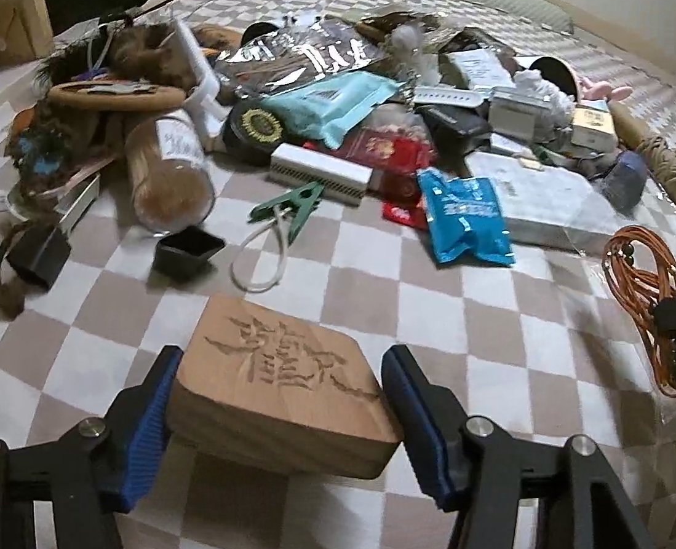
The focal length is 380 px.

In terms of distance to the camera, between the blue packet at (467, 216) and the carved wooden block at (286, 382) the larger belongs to the blue packet.
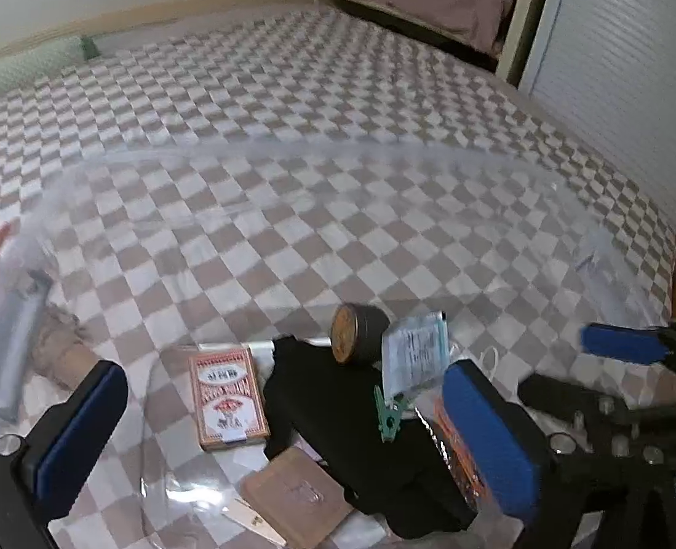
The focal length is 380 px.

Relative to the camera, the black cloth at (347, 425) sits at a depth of 286 mm.
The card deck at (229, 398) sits 302 mm from the camera.
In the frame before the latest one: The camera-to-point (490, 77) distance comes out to 359 mm.
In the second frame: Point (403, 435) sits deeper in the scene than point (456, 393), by 170 mm.
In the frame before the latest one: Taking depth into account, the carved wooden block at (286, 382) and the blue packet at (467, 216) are 174 mm apart.
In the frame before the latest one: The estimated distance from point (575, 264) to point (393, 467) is 212 mm.
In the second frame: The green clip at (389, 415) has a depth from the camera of 289 mm.
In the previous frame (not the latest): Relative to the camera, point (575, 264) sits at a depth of 253 mm.
